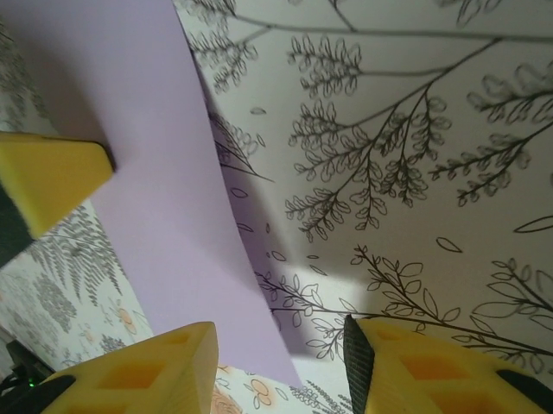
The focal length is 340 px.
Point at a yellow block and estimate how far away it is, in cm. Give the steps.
Pixel: (48, 174)
Edges: (7, 192), (92, 143)
Size in the image = √((92 - 7)² + (192 - 143)²) = 98 px
Actual size ≈ 3.4 cm
Distance from the camera = focal length × actual size / size in the image = 340 × 3.4 / 98 = 11.8 cm
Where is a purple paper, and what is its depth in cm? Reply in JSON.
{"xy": [112, 68], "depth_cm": 12.0}
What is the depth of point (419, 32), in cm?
6.5
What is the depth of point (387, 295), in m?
0.09
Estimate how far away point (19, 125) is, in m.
0.18
